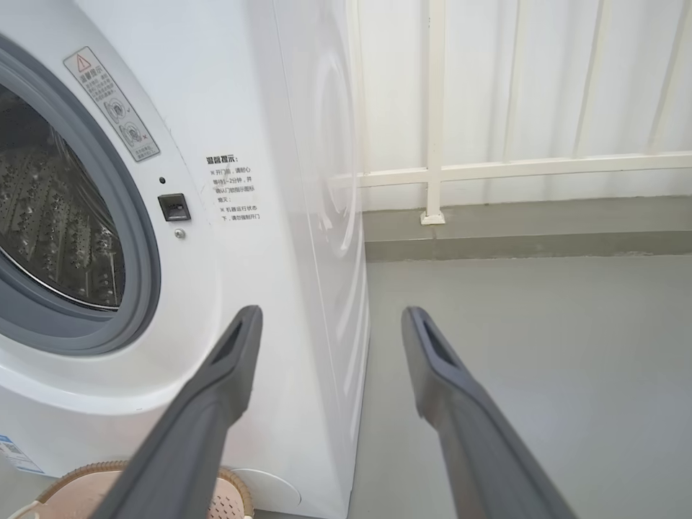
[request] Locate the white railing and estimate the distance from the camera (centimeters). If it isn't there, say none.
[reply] [435, 169], 115.8cm
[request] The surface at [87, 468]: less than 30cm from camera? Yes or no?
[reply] No
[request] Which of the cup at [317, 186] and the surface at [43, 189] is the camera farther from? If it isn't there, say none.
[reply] none
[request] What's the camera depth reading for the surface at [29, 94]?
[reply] Approximately 25.3cm
